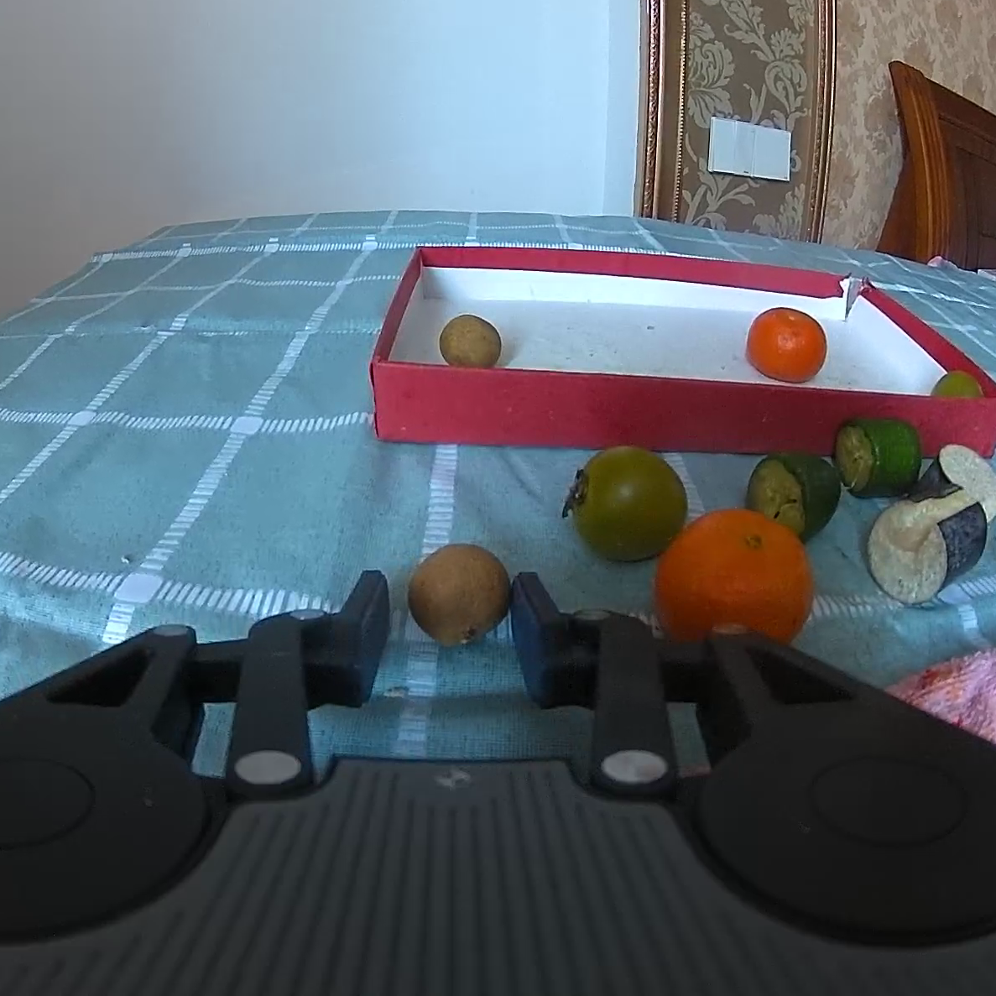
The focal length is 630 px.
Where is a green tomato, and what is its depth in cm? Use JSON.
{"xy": [628, 503], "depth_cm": 17.6}
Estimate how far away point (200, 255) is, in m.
0.526
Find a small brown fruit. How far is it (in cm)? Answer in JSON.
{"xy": [458, 592], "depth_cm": 14.9}
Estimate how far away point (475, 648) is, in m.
0.158
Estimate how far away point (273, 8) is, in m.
0.699
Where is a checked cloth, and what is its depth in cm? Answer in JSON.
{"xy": [49, 451], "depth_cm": 24.3}
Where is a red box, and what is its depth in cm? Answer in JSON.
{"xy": [680, 417], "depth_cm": 23.2}
